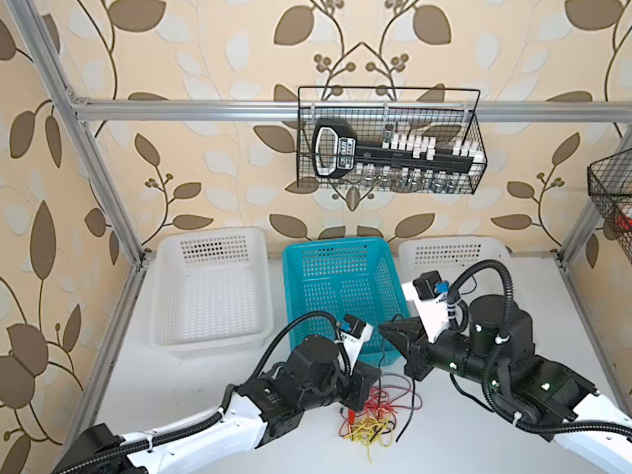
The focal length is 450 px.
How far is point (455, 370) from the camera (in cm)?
60.5
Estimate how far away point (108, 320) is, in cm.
115.5
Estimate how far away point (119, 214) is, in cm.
113.8
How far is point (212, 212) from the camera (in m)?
1.151
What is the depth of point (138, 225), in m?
1.193
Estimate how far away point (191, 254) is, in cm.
116.0
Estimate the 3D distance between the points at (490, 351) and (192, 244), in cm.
83.5
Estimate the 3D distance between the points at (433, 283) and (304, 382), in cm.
22.2
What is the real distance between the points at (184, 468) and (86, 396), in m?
0.653
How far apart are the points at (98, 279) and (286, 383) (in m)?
0.663
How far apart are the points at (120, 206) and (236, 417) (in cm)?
79.8
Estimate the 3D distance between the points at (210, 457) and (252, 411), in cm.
7.8
